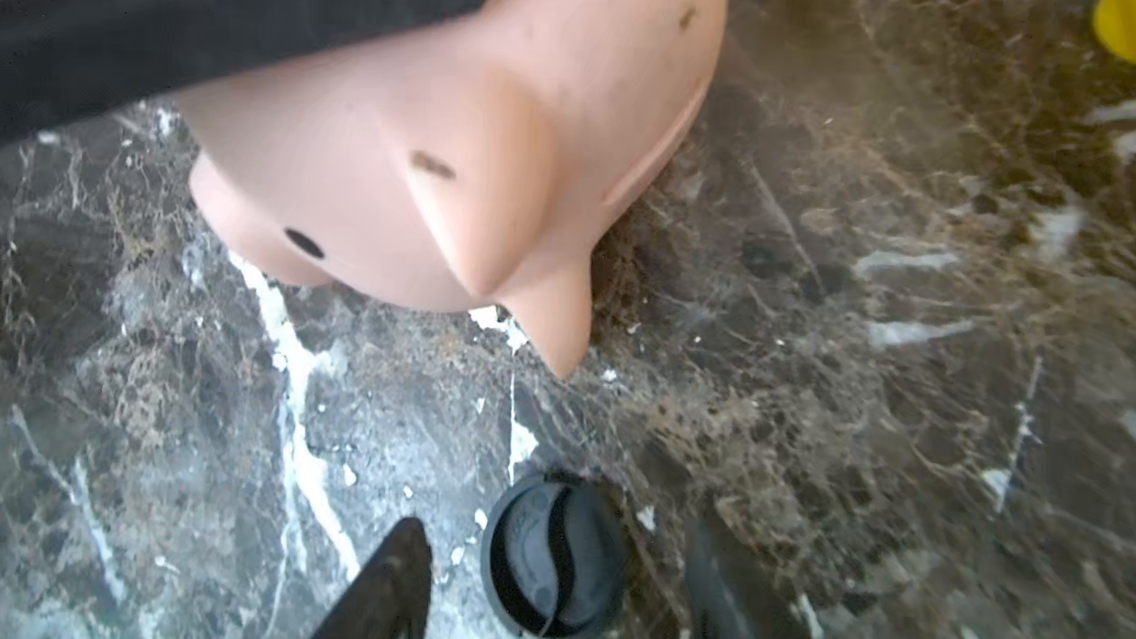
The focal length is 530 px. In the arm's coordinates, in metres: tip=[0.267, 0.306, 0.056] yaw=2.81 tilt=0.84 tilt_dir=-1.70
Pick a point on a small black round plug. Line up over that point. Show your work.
Small black round plug: pixel (554, 569)
Where the gripper would land: (593, 520)
Error right in the image ≈ -0.010 m
Error up in the image ≈ -0.011 m
Image right, in the arm's axes = (cos(yaw), sin(yaw)) = (cos(2.81), sin(2.81)) = (-0.946, 0.326)
Image up, in the arm's axes = (-sin(yaw), cos(yaw)) = (-0.326, -0.946)
Move = error right * image right + error up * image up = -0.010 * (-0.946, 0.326) + (-0.011) * (-0.326, -0.946) = (0.013, 0.007) m
New position = tip + move = (0.267, 0.306) + (0.013, 0.007) = (0.280, 0.313) m
Distance to move = sqrt(0.013^2 + 0.007^2) = 0.015 m
Lined up before the move (within 0.02 m)? 0.015 < 0.02, so yes
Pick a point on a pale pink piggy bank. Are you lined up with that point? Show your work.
Pale pink piggy bank: pixel (456, 101)
Where the gripper would land: (593, 520)
Error right in the image ≈ -0.004 m
Error up in the image ≈ 0.057 m
Image right, in the arm's axes = (cos(yaw), sin(yaw)) = (cos(2.81), sin(2.81)) = (-0.946, 0.326)
Image up, in the arm's axes = (-sin(yaw), cos(yaw)) = (-0.326, -0.946)
Move = error right * image right + error up * image up = -0.004 * (-0.946, 0.326) + 0.057 * (-0.326, -0.946) = (-0.015, -0.055) m
New position = tip + move = (0.267, 0.306) + (-0.015, -0.055) = (0.252, 0.251) m
Distance to move = sqrt((-0.015)^2 + (-0.055)^2) = 0.057 m
Lined up (within 0.02 m)? 0.057 >= 0.02, so no
